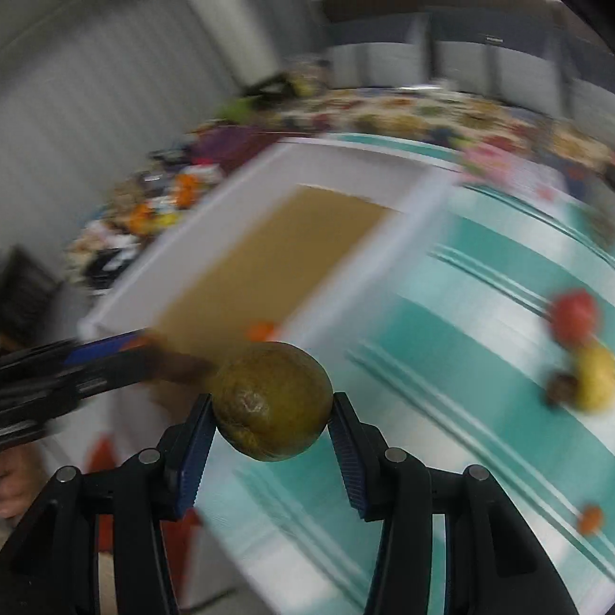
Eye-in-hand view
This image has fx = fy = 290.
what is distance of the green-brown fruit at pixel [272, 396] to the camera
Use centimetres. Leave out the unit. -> 9.2
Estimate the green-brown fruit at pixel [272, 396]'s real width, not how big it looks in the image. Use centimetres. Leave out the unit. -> 4.3
